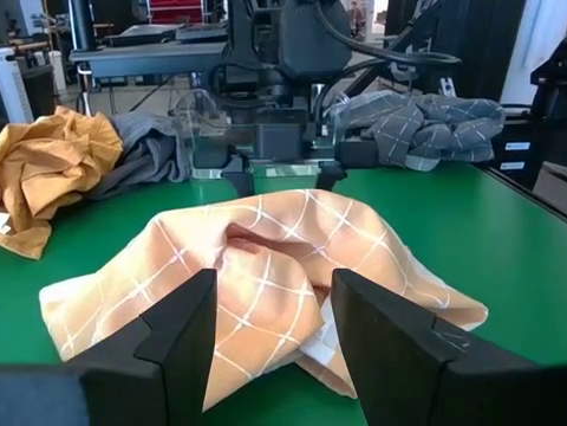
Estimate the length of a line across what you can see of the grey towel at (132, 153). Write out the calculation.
Actual size ≈ 11.1 cm
Endpoints: (123, 114), (139, 184)
Apparent size = sqrt((139 - 123)^2 + (184 - 114)^2) = 72 px
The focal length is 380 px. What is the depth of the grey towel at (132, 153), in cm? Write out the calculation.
Distance from the camera = focal length * actual size / apparent size = 380 * 11.1 / 72 = 58.6 cm
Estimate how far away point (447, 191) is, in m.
0.52
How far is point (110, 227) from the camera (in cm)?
46.7
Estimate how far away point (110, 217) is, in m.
0.49
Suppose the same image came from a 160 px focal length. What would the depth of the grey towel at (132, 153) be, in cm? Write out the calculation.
Distance from the camera = focal length * actual size / apparent size = 160 * 11.1 / 72 = 24.7 cm
